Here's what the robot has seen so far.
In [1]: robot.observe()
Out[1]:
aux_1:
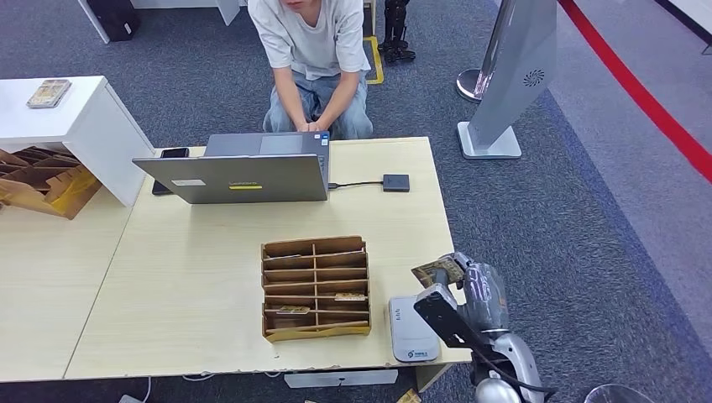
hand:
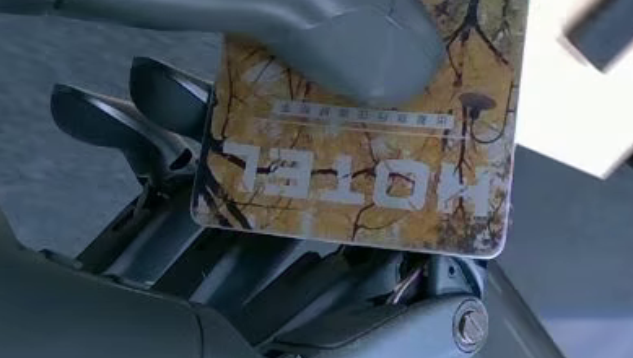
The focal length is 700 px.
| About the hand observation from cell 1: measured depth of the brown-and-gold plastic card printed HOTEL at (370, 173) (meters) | 0.121 |
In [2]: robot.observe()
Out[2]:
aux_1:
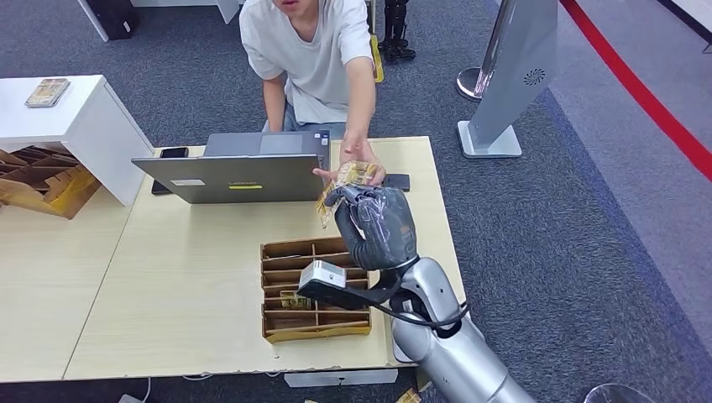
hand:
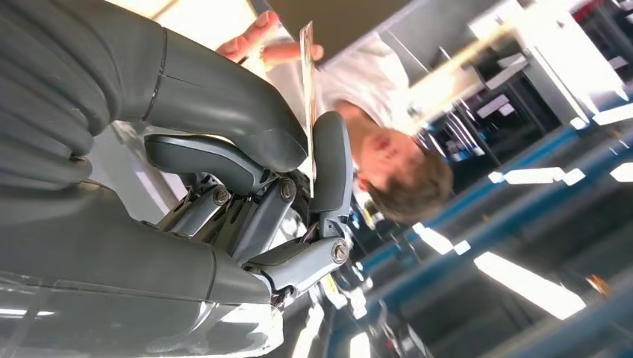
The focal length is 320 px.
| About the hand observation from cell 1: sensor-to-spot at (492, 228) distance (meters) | 0.116 |
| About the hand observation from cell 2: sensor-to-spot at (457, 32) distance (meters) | 2.463 |
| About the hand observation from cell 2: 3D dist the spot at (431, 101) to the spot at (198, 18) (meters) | 2.590 |
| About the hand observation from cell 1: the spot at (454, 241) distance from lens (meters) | 0.118 |
